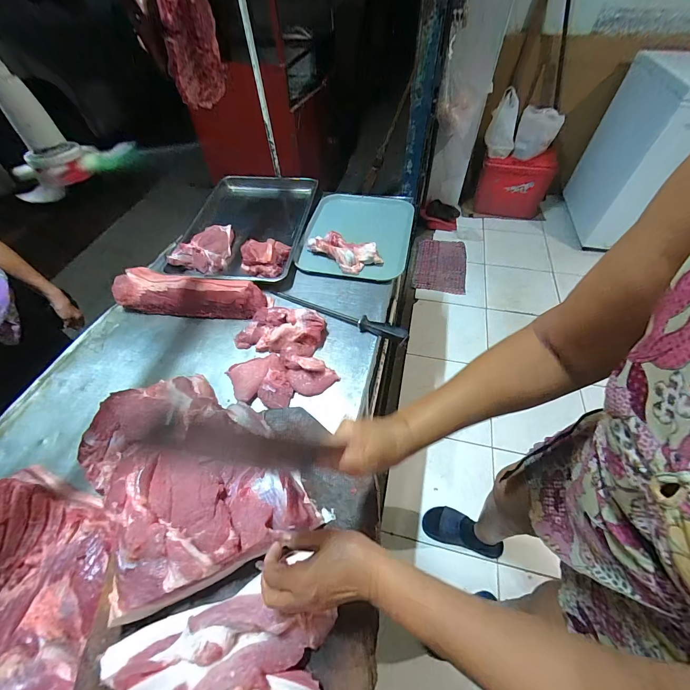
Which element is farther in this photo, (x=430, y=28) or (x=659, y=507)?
(x=430, y=28)

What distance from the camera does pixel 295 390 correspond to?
0.700m

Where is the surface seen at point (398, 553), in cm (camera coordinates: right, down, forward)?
(18.0, 70.3, 104.8)

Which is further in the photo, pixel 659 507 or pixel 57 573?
pixel 57 573

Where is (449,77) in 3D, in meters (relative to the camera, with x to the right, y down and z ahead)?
(0.502, -1.289, 1.498)

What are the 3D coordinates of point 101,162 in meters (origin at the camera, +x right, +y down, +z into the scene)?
(-0.407, -0.306, 0.521)

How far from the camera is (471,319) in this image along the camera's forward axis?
1687mm

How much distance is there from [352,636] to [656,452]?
1.281 feet

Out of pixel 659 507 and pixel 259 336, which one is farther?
pixel 259 336

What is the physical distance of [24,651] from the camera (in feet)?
1.396

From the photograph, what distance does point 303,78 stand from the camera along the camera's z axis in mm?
1893

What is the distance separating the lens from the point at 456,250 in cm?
206.4

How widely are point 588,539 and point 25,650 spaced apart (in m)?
0.762

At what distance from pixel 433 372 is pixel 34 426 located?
1.345m

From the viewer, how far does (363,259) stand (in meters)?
0.930

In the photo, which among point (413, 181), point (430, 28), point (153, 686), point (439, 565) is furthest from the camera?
point (413, 181)

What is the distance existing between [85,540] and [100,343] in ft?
1.634

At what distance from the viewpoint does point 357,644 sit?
1.246 feet

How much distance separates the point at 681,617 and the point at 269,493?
0.424 metres

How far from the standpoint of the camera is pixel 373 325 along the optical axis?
2.553ft

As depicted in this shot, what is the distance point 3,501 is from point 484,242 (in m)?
2.390

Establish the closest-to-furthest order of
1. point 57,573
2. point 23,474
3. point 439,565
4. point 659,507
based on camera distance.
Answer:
point 659,507 → point 57,573 → point 23,474 → point 439,565

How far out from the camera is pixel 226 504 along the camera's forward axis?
0.425 metres
